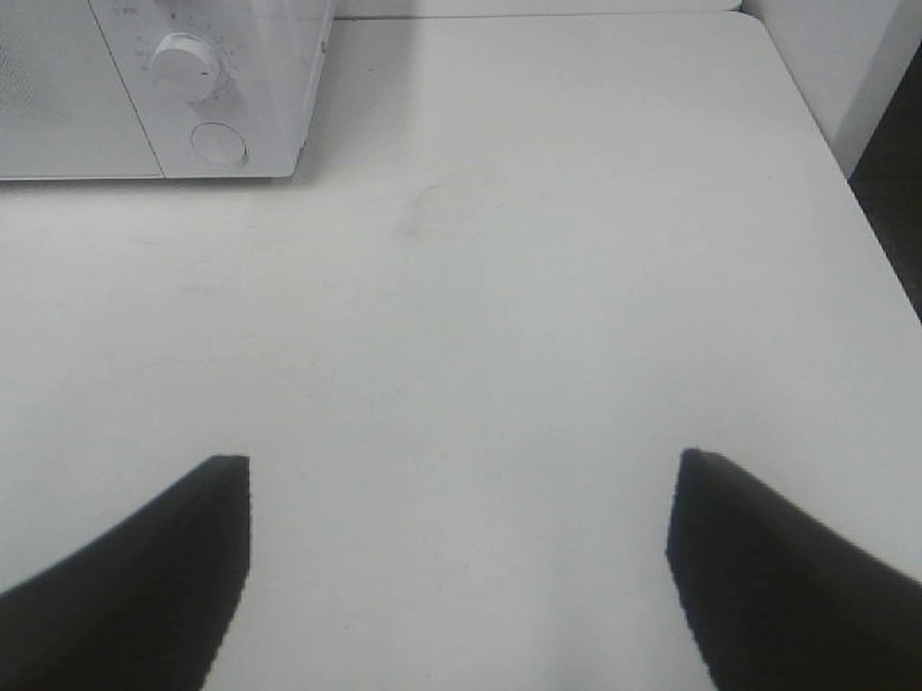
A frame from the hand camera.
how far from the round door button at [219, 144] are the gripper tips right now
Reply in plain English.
Right now, the round door button at [219, 144] is 43.5 cm from the gripper tips.
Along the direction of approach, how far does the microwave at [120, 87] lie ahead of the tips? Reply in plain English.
The axial distance from the jaws to the microwave at [120, 87] is 38.4 cm.
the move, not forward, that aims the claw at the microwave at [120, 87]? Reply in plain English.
The planar move that aligns the end effector with the microwave at [120, 87] is 20.8 cm to the left and 4.5 cm up.
